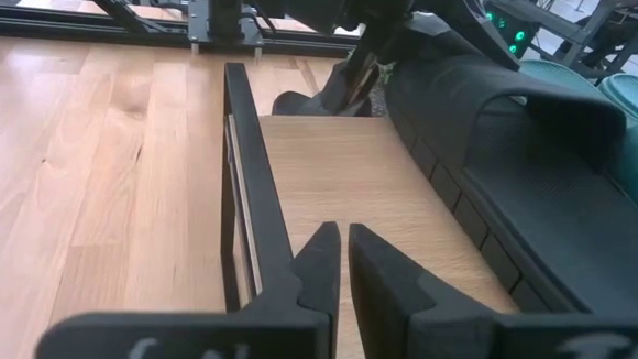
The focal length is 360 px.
camera depth of the spot at (103, 281): 276 mm.
camera depth of the spot at (212, 279): 296 mm.
camera depth of the spot at (155, 21): 621 mm.
camera depth of the spot at (312, 66): 660 mm.
